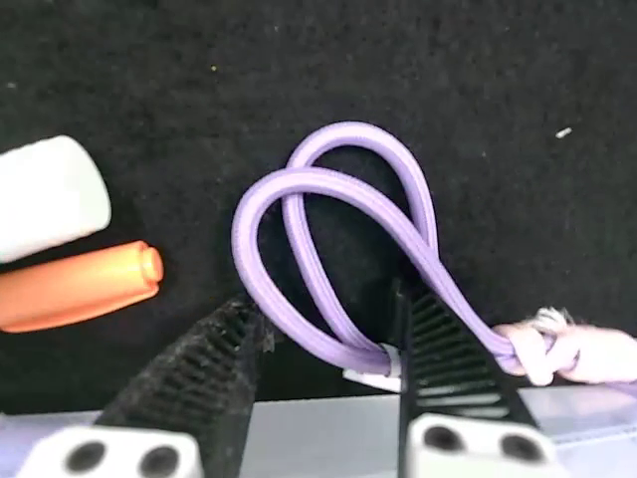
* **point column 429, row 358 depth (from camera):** 0.10m.
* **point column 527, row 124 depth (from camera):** 0.13m.
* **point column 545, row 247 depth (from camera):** 0.14m.
